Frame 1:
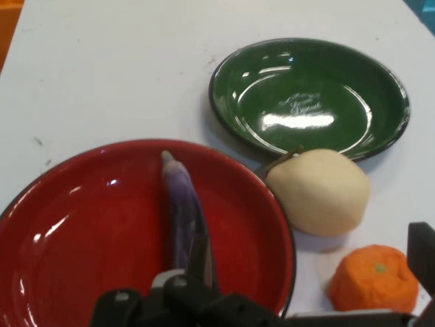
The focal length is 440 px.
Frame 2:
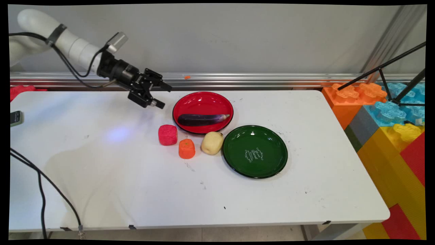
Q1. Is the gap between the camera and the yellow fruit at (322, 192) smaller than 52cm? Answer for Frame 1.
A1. yes

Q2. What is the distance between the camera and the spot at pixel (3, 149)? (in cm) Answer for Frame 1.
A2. 47.4cm

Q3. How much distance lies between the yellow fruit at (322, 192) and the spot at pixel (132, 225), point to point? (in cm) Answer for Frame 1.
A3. 17.3cm

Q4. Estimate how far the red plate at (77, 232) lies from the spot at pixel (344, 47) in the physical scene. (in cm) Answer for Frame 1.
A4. 39.3cm

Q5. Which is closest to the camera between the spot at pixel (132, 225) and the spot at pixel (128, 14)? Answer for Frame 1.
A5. the spot at pixel (132, 225)

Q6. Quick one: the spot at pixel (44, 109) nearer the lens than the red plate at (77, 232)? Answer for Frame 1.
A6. no

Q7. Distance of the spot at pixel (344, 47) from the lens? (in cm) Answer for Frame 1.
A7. 57.0cm

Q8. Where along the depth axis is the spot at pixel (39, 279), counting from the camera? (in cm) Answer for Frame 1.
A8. 36.9cm

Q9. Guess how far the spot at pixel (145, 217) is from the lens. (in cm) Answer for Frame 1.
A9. 41.5cm

